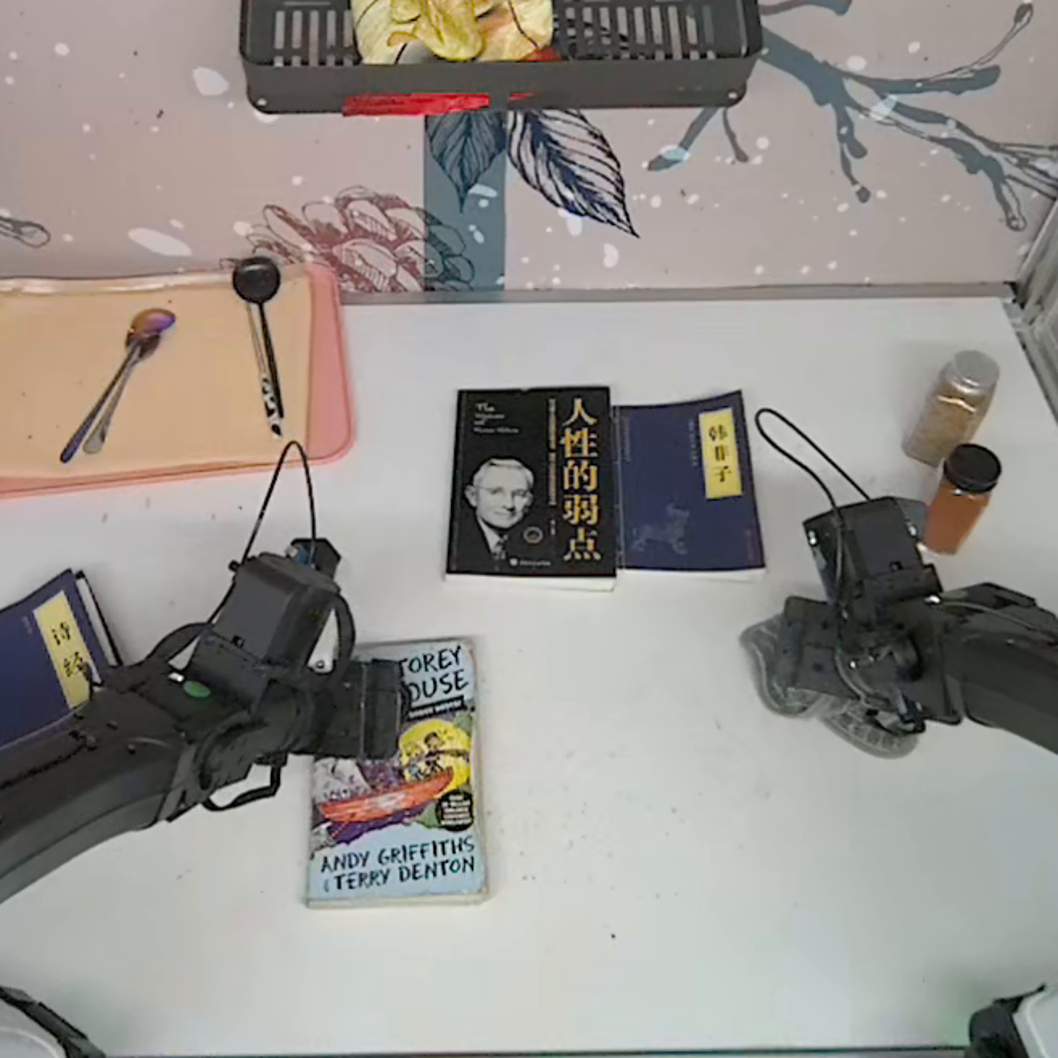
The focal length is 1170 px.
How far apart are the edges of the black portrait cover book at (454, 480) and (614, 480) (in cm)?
14.4
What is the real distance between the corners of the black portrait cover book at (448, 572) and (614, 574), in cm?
14.3
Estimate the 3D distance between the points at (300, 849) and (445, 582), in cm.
25.5
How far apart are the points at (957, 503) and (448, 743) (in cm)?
46.3
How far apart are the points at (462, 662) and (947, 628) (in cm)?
38.7
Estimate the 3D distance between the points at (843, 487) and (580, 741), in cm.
36.5
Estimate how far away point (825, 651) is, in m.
0.858
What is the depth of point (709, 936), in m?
0.856
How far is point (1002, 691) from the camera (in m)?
0.621
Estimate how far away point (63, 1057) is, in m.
0.641
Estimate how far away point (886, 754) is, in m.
0.912
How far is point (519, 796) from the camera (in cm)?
89.7
